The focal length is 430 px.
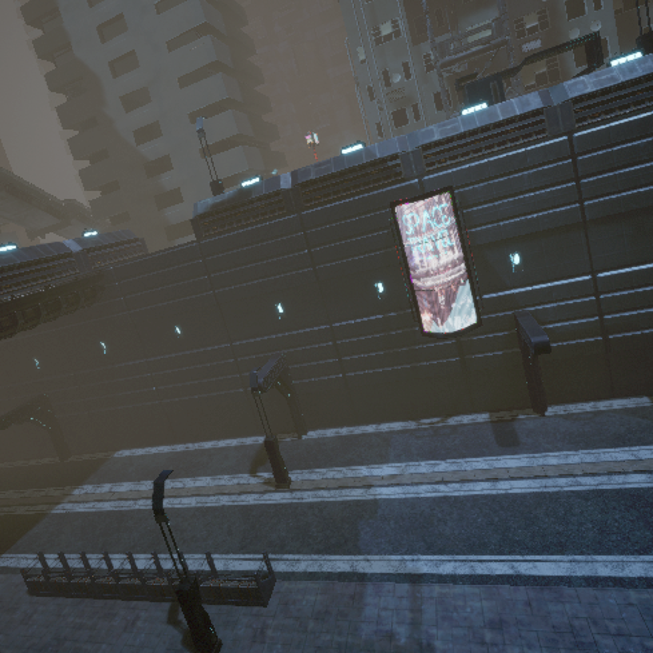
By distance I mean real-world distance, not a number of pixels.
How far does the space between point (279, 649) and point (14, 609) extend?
12.0 meters

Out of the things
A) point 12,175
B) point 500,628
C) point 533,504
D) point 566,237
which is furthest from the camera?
point 12,175

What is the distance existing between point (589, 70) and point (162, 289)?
2380 cm

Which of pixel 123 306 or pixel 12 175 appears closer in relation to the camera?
pixel 123 306

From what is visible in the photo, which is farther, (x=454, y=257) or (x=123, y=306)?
(x=123, y=306)

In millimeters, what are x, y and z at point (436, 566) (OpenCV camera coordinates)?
(3415, 7606, 14883)

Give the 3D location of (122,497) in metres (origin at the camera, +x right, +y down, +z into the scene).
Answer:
(-11.09, 9.13, 23.15)

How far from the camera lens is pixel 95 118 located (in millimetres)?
36353

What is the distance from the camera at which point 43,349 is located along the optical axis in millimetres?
27639

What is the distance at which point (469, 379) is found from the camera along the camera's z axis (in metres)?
22.2

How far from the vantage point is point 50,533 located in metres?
21.6

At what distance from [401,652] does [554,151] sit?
60.5ft

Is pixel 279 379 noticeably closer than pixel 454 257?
No

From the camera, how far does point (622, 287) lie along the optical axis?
19.3m

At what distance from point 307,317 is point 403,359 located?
5.39 m

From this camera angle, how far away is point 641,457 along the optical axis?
56.9 ft

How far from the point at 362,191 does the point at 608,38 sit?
2162 centimetres

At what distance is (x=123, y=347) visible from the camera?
26155mm

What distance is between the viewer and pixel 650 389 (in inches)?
814

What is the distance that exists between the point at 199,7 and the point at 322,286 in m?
27.0

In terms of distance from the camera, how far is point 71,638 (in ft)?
50.4

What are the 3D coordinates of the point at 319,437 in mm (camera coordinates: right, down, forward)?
(-473, 5951, 24129)

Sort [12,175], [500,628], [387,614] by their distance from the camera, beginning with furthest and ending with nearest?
[12,175] → [387,614] → [500,628]
